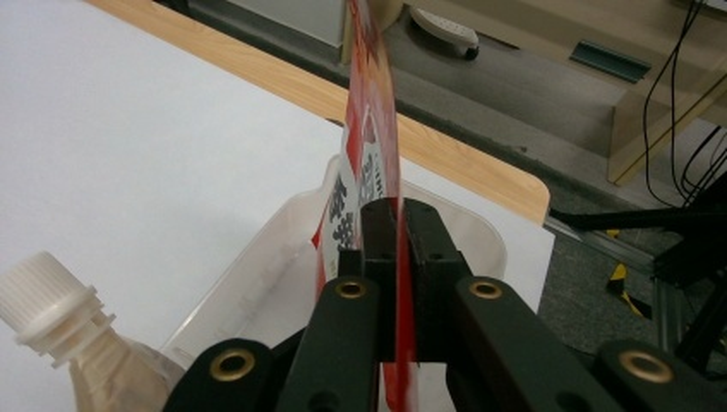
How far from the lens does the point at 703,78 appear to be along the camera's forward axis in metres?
1.036

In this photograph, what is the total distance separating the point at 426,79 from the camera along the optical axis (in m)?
1.582

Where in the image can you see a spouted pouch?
[52, 327]

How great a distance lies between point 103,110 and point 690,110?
1.422m

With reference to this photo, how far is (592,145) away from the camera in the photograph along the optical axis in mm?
1467

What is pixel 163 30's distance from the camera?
497mm

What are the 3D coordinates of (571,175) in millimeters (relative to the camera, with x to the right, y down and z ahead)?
(755, -107, 1339)

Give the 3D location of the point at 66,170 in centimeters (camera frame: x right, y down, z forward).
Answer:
(-25.1, -2.9, 31.2)

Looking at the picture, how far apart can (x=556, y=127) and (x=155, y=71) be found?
1500 millimetres

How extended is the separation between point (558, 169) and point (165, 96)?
1.334 metres

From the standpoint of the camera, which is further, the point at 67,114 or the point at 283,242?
the point at 67,114

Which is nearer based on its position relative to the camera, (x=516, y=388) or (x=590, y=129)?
(x=516, y=388)

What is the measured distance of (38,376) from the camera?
0.219m

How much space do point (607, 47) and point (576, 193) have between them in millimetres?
469

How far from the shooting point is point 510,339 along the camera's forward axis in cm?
5.7

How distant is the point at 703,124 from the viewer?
117.8 cm

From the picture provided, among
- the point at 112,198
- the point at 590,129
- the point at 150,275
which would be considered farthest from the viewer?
the point at 590,129

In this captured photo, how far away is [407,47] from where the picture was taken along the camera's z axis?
1.727 meters
